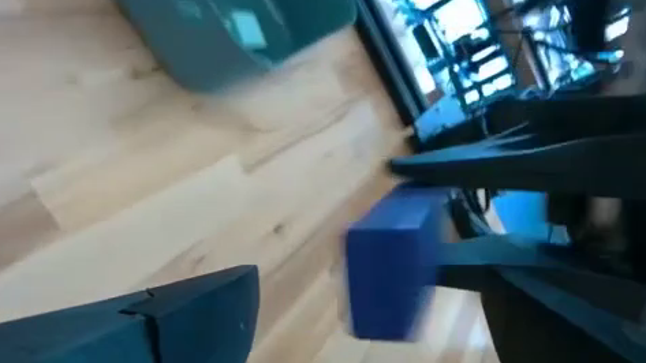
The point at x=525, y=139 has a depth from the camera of six inches.
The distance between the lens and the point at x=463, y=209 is twenty-five inches.
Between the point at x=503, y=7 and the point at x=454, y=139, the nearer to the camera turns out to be the point at x=454, y=139.
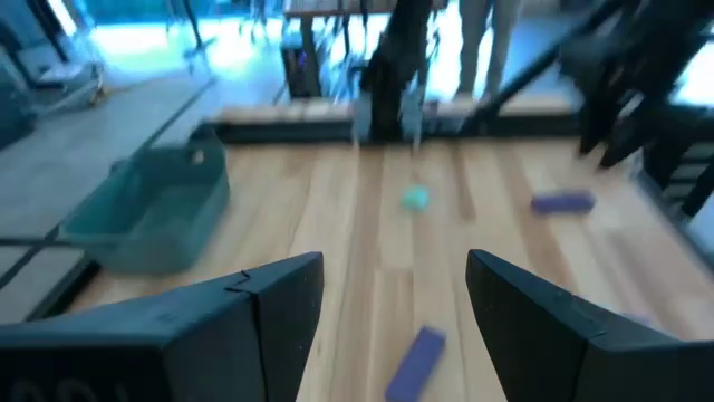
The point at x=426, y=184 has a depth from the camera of twenty-two inches.
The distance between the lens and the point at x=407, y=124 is twenty-six inches.
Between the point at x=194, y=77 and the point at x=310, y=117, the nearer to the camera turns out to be the point at x=310, y=117.
